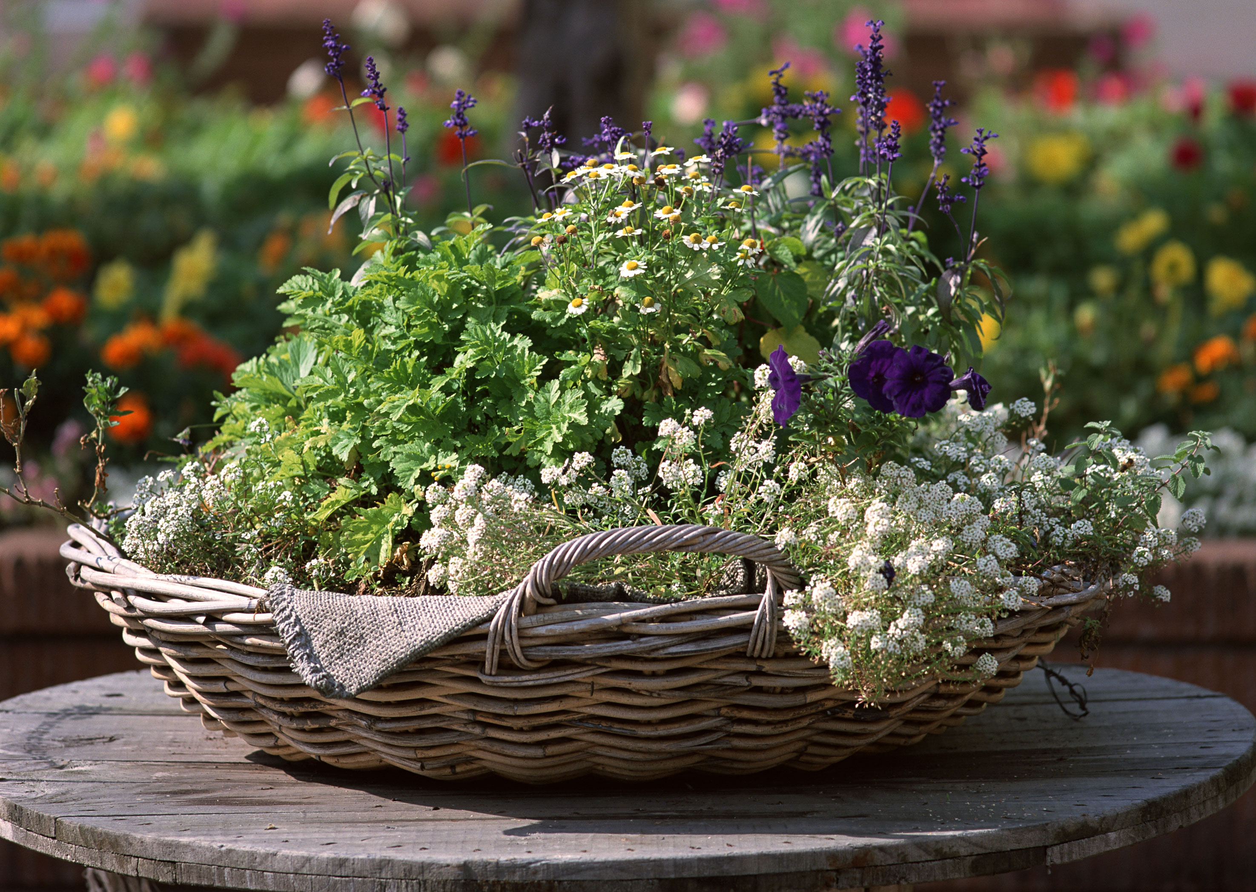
Q: Could you work out the distance between the wicker basket seen at column 559, row 676 and the braided basket handle seen at column 642, row 544?
1. 0.097 m
2. 0.204 m
3. 0.428 m
A: 1
Q: how long is the wicker basket actually, not in the image
1. 0.864 m
2. 0.422 m
3. 1.236 m
4. 0.604 m
A: 4
